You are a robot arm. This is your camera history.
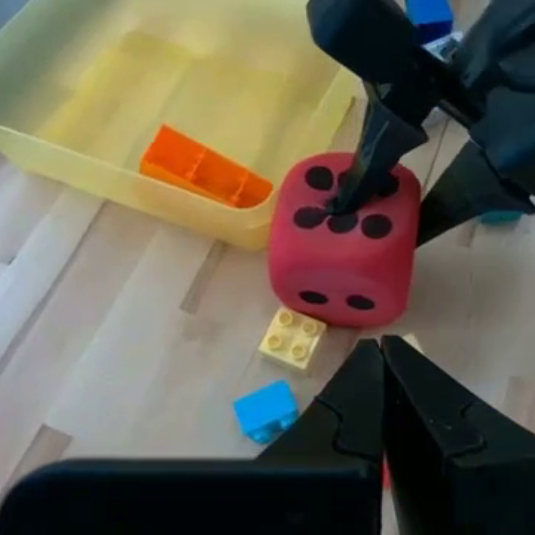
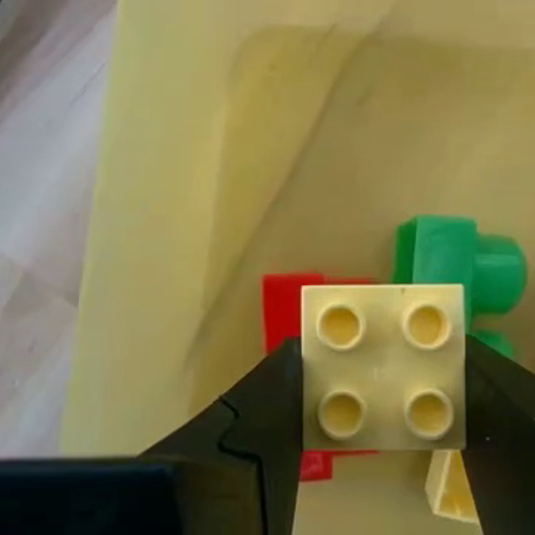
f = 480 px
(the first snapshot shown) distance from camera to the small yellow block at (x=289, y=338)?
The small yellow block at (x=289, y=338) is at a depth of 11.6 inches.

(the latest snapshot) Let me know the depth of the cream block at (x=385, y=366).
Relative to the camera, the cream block at (x=385, y=366) sits at a depth of 3.6 inches.

